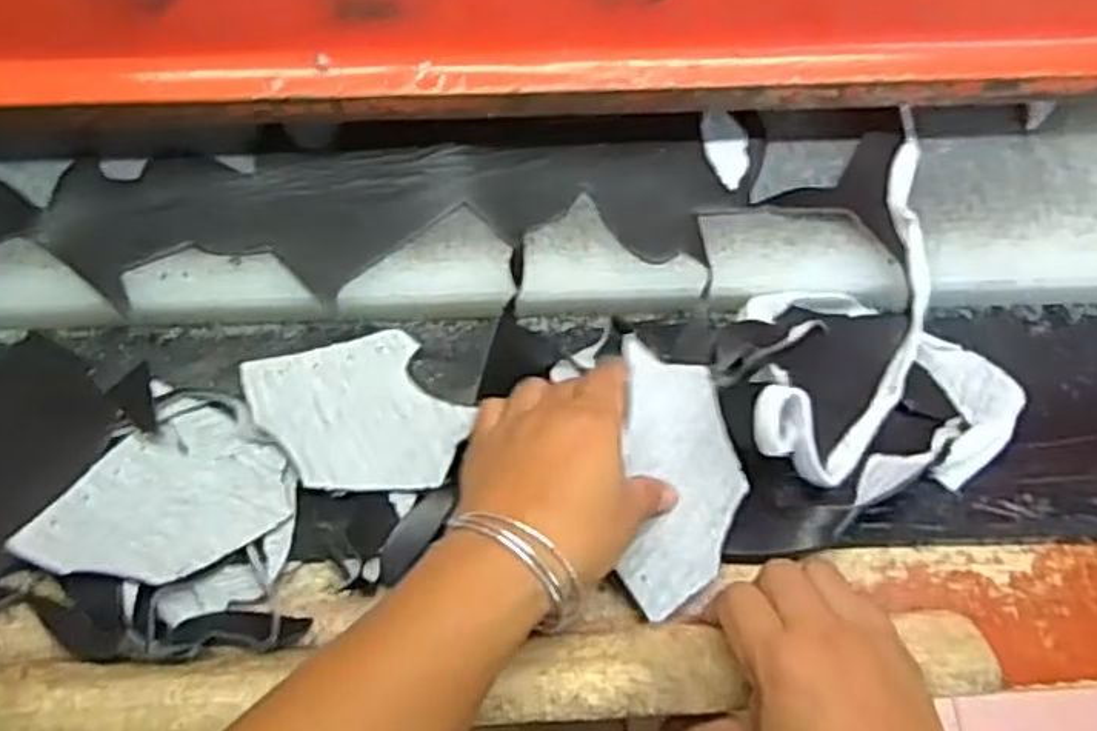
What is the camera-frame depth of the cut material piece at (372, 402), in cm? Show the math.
Edges: (248, 411), (475, 411)
Real size across the line of sight ≈ 12.8 cm
Size in pixels = 475 - 248 = 227 px
Focal length ≈ 910 px
Depth = focal length · real size / size in pixels = 910 · 12.8 / 227 = 51.3 cm
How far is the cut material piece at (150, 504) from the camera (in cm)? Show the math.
Edges: (54, 577), (244, 413)
Real size across the line of sight ≈ 13.3 cm
Size in pixels = √((244 - 54)² + (577 - 413)²) = 251 px
Depth = focal length · real size / size in pixels = 910 · 13.3 / 251 = 48.2 cm
